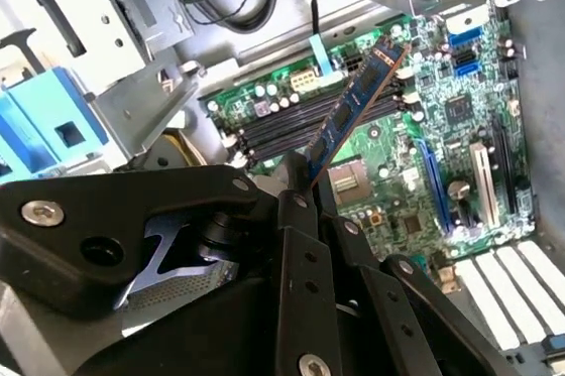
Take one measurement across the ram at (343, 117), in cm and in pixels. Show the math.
True size ≈ 5.1 cm
Edges: (308, 170), (394, 44)
Apparent size = √((394 - 308)² + (170 - 44)²) = 153 px
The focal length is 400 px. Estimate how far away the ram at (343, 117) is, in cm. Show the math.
Depth = focal length × true size / apparent size = 400 × 5.1 / 153 = 13.3 cm
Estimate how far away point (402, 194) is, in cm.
37.2
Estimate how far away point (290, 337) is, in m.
0.066
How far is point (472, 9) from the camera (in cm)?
16.6
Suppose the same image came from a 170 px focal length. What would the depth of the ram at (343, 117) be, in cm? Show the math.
Depth = focal length × true size / apparent size = 170 × 5.1 / 153 = 5.7 cm
